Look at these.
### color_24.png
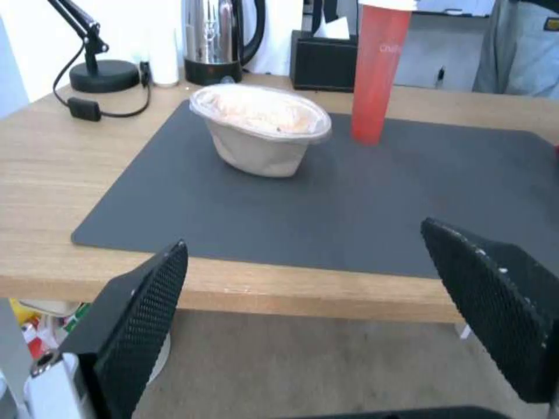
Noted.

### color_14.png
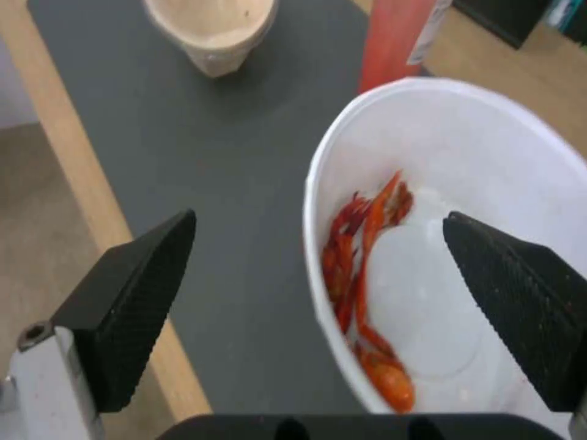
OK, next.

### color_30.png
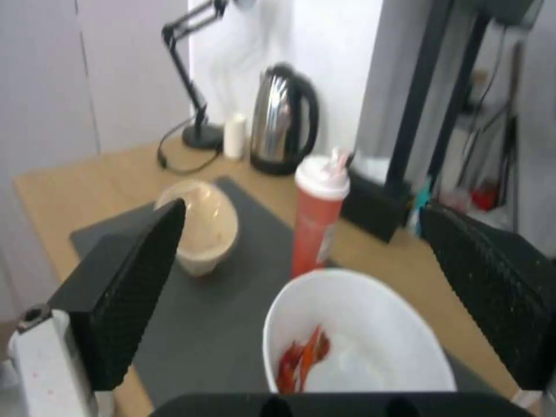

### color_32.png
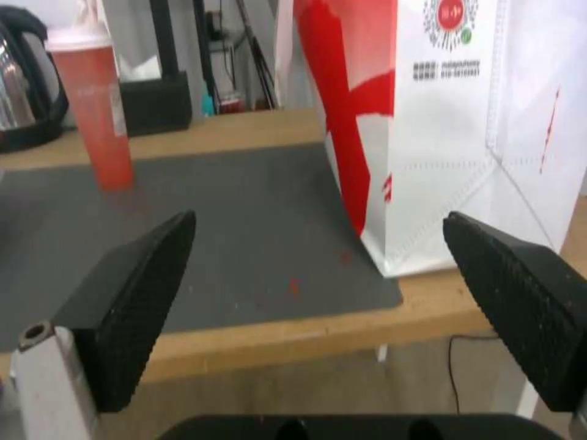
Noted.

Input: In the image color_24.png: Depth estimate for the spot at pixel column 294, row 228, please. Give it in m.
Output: About 0.334 metres
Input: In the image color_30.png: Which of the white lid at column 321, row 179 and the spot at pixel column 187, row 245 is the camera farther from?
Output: The spot at pixel column 187, row 245
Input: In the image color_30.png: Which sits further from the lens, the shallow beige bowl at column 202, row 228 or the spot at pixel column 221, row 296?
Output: The shallow beige bowl at column 202, row 228
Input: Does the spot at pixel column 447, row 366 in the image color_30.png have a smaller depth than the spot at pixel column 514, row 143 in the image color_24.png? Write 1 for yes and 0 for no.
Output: 1
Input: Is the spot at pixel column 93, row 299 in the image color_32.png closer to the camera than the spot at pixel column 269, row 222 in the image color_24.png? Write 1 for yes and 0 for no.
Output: 1
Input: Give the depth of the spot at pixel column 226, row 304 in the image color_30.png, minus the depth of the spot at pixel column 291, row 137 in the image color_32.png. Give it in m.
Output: -0.187 metres
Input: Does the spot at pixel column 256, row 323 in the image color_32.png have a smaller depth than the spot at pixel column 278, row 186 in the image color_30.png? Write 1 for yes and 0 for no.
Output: 1
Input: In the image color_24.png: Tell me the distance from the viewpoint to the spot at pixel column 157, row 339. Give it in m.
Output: About 0.093 metres
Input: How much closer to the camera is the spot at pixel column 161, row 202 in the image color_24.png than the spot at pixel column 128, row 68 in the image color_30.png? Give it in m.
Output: 0.779 metres
